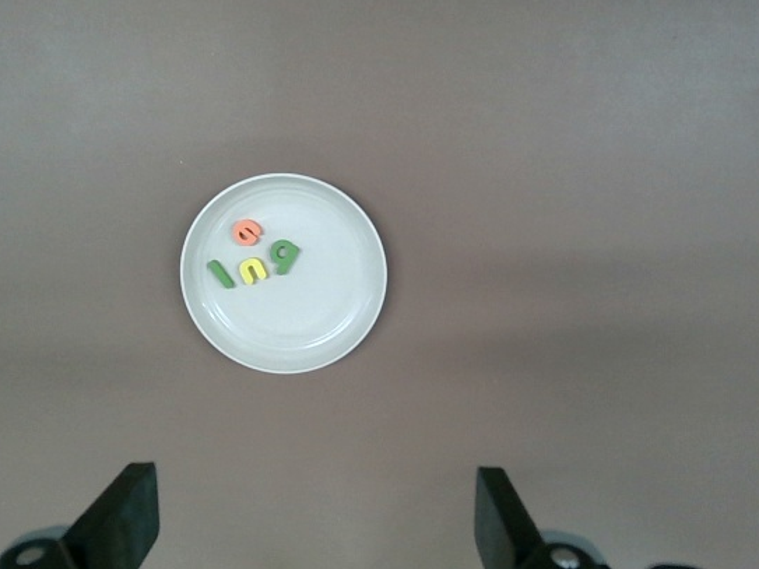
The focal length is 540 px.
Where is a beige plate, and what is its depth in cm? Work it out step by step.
Location: (312, 323)
Opposite edges: (179, 274), (387, 274)
Apparent size = 387 - 179 = 208 px
Real size: about 20.1 cm
Depth = focal length * real size / apparent size = 540 * 20.1 / 208 = 52.2 cm
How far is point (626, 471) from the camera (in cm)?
60.7
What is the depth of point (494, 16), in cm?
49.4
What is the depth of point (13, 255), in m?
0.54
